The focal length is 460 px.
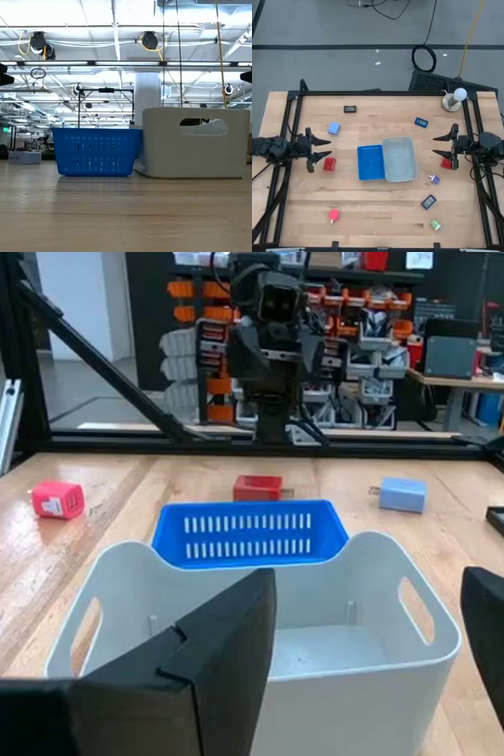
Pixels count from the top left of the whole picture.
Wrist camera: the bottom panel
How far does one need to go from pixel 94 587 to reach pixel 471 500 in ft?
1.54

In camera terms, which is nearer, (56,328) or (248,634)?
(248,634)

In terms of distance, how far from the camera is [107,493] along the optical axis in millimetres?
589

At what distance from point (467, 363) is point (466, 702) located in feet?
7.14

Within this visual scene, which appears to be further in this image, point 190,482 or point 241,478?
point 190,482

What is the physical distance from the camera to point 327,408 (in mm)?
2219

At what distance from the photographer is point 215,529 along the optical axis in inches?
16.87

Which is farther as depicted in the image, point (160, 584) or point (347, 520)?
point (347, 520)

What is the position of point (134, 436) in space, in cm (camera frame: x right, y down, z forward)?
(-18.2, -10.7, 76.9)

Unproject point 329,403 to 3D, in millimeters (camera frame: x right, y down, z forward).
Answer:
(379, -486, 2212)

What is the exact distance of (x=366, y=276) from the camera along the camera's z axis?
205.2 centimetres

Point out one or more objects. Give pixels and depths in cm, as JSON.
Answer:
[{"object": "trays", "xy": [329, 652], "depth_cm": 31.7}]

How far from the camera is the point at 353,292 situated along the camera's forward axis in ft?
6.78

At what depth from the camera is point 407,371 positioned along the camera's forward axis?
210.8 centimetres

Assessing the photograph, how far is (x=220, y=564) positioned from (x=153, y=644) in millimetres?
354

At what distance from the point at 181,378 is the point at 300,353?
7.540 ft

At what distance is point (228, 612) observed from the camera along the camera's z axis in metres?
0.08

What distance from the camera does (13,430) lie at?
0.68 m
